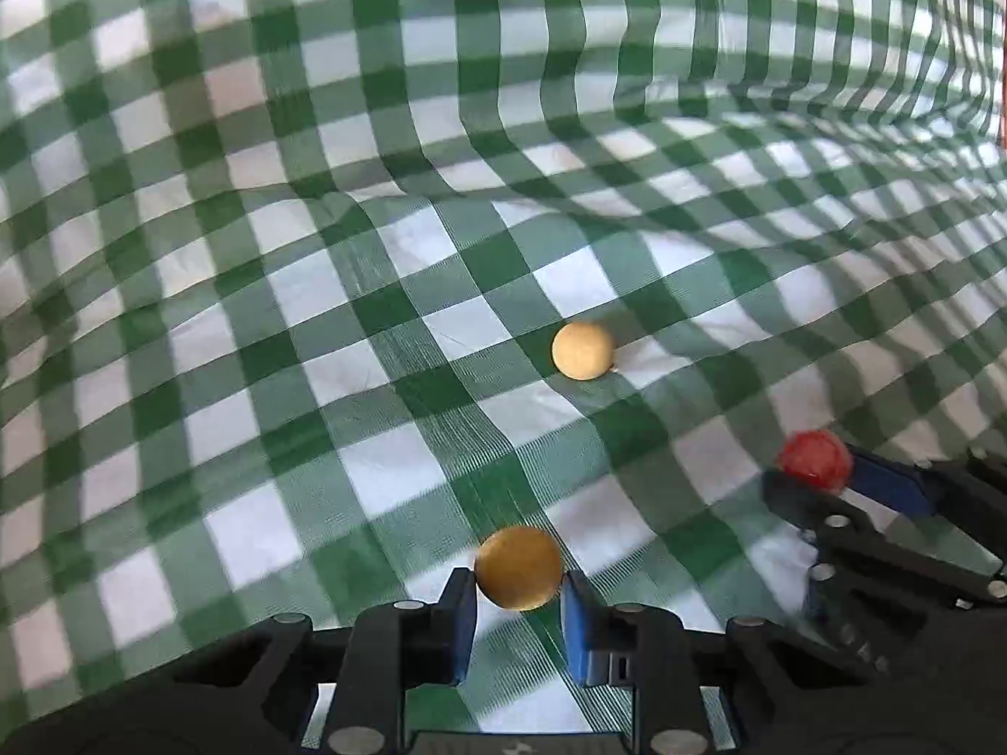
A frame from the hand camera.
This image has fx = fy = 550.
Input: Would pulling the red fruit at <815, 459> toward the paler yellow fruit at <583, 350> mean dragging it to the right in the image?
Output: No
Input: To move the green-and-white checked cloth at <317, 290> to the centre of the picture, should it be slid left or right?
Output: Right
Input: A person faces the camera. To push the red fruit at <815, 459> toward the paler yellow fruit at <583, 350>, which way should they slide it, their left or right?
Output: Right
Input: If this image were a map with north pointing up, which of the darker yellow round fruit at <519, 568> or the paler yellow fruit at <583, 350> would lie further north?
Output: The paler yellow fruit
